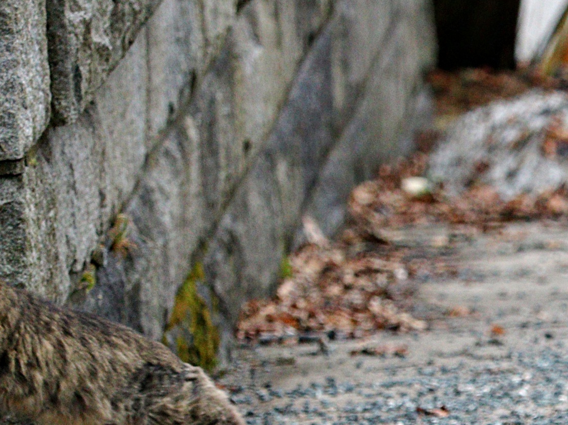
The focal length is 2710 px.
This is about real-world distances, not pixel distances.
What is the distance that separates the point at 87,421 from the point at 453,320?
5123mm

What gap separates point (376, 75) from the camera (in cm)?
1746

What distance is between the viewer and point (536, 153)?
57.1 ft

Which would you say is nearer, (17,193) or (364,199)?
(17,193)

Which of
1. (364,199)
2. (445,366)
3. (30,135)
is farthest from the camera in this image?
(364,199)

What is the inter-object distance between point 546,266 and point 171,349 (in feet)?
16.4

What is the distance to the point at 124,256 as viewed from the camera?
828 centimetres

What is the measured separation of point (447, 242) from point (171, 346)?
6193mm

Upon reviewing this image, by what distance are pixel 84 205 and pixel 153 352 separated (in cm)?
54

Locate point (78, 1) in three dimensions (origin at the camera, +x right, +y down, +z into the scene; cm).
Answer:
(-53, -54, 695)

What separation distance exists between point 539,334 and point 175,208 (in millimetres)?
2420

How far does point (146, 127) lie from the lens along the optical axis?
8697 millimetres

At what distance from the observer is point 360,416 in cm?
904

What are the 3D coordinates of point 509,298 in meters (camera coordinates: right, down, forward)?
(1.05, 0.40, 12.60)

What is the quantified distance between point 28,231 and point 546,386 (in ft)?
11.4

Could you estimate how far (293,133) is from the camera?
43.3ft

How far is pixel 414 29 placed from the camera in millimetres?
20199

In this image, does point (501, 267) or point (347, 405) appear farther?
point (501, 267)

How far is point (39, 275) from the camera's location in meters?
6.73

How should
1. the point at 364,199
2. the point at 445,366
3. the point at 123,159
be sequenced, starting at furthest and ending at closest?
the point at 364,199 > the point at 445,366 > the point at 123,159

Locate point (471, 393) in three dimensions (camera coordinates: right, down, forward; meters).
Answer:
(0.66, 0.63, 9.47)

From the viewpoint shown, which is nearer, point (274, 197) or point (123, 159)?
point (123, 159)

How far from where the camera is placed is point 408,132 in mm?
19488
